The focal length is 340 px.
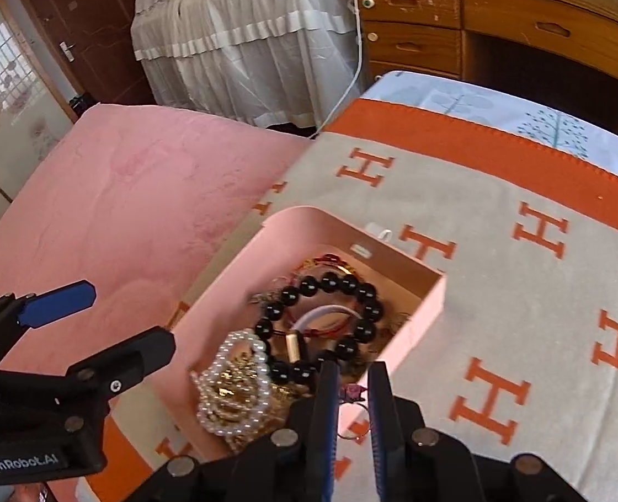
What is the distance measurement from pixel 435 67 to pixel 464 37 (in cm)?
15.1

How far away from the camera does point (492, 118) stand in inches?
12.57

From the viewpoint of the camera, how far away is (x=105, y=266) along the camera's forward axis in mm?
590

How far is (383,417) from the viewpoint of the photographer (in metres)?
0.078

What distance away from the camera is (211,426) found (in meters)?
0.201

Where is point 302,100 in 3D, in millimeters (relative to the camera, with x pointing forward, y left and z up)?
(1241, 38, 592)

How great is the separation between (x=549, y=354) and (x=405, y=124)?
0.894ft

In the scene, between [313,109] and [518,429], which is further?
[313,109]

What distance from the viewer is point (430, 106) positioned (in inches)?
13.97

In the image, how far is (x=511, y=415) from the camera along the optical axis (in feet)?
0.542

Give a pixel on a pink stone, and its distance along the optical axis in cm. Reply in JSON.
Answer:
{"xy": [351, 394], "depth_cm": 12.3}

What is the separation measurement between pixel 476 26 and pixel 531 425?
927 mm

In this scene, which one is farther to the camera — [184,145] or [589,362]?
[184,145]

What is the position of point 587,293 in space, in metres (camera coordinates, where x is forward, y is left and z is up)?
(0.188, -0.206, -0.027)

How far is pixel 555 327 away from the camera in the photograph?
0.185 metres

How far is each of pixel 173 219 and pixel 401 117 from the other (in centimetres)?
43.0

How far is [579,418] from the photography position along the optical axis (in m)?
0.145

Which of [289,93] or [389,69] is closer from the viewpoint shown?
[389,69]

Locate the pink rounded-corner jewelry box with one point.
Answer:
(419, 331)

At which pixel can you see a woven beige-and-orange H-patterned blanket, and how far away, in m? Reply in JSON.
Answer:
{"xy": [571, 318], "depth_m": 0.183}
